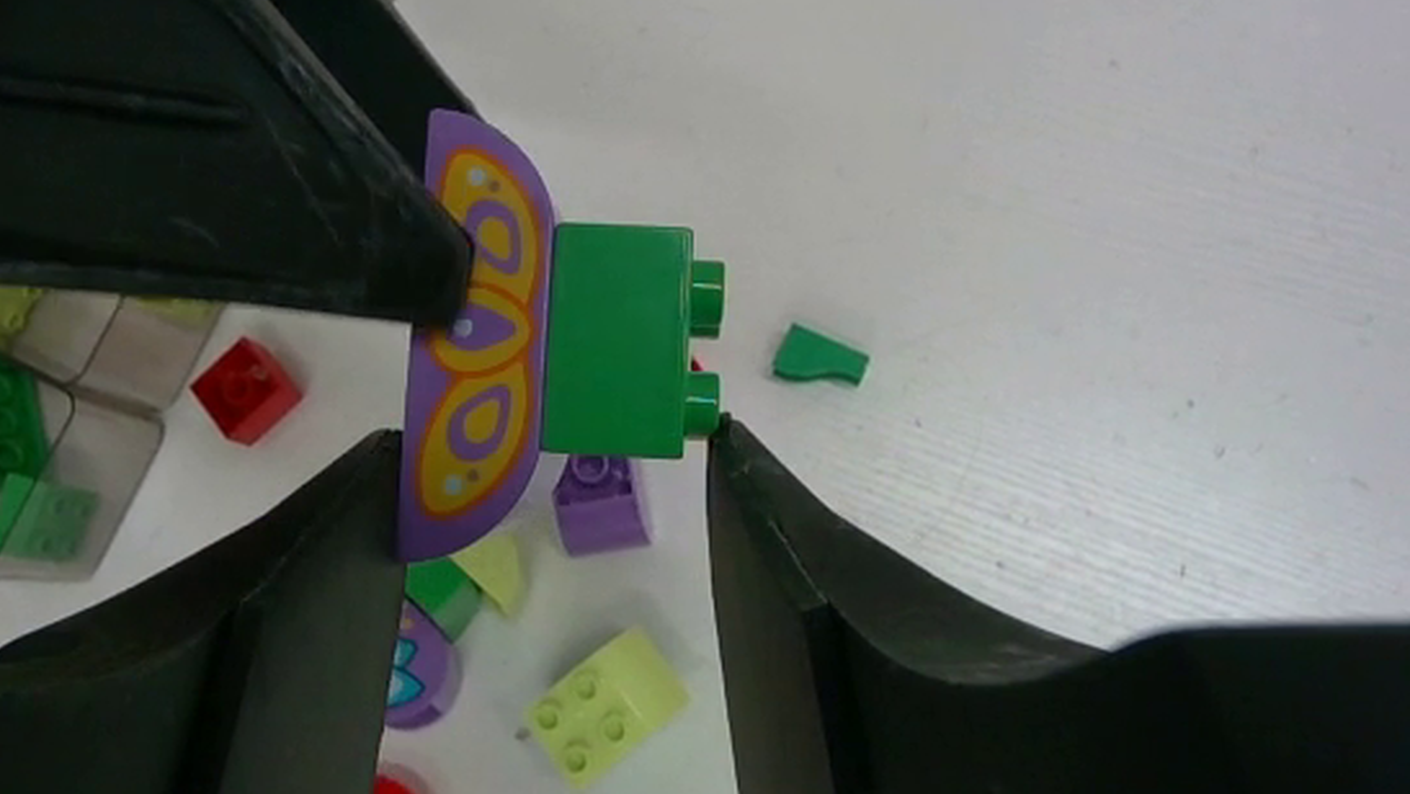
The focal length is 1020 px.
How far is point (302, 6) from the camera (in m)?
0.200
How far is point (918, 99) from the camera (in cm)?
41.7
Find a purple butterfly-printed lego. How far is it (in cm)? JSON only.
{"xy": [470, 336], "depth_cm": 13.5}
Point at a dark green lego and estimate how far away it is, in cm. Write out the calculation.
Location: (619, 336)
Endpoints: (628, 454), (639, 227)
Apparent size = sqrt((639 - 628)**2 + (454 - 227)**2) = 227 px
Physical size ~ 3.1 cm
Depth = focal length * physical size / apparent size = 1020 * 3.1 / 227 = 13.9 cm
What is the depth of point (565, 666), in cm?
38.1
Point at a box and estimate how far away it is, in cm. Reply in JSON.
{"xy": [127, 436], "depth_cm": 42.3}
